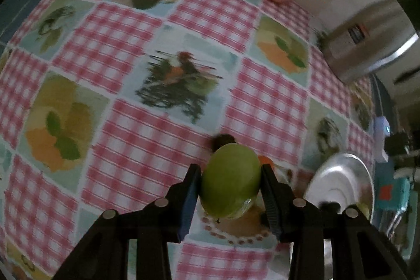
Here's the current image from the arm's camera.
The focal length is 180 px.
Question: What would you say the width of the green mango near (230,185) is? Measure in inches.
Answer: 1.4

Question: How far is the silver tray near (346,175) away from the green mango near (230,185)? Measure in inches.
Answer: 11.0

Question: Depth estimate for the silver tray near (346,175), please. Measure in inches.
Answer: 10.5

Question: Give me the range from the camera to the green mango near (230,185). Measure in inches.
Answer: 3.9

